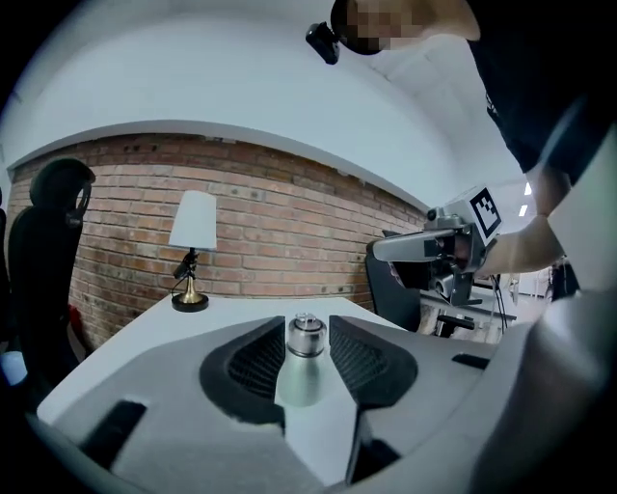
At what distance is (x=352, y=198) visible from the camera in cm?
80.0

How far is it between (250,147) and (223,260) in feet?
1.691

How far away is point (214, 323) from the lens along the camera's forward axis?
0.345 meters

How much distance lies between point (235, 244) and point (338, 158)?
23.49 inches

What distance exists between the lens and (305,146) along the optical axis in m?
0.542

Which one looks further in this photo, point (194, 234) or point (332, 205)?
point (332, 205)

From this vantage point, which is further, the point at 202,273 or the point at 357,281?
the point at 357,281

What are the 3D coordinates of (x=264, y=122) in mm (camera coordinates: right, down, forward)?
(-180, -493, 452)

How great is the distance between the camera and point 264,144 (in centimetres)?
53.4

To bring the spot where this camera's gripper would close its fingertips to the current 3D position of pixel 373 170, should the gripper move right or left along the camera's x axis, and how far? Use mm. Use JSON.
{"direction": "right", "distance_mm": 324}

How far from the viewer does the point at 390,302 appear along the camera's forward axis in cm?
75.0

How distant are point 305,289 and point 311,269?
10.5 cm

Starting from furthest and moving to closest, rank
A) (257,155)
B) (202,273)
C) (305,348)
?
(257,155) > (202,273) > (305,348)

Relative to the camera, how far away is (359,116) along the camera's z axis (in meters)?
0.637

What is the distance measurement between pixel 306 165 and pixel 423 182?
3.112 ft

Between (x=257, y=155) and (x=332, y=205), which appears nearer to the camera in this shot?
(x=257, y=155)

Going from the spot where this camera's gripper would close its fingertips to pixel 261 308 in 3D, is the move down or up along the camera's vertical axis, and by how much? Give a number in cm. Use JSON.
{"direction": "down", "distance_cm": 17.3}

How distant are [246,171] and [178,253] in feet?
1.447

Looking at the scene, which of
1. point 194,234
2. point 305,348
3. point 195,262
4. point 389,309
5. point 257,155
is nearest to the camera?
point 305,348

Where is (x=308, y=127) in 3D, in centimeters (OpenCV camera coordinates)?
(-0.8, -52.0, 52.6)

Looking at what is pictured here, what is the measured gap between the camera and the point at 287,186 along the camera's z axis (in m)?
0.644

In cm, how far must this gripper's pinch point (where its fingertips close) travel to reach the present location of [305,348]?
10.3

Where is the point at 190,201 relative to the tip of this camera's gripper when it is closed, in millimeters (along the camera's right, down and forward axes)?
(-368, -194, 243)

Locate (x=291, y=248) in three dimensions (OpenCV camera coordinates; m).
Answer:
(-0.087, 0.003, 0.662)

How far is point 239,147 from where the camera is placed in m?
0.540

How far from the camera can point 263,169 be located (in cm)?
59.4

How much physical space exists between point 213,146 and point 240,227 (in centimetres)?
39.3
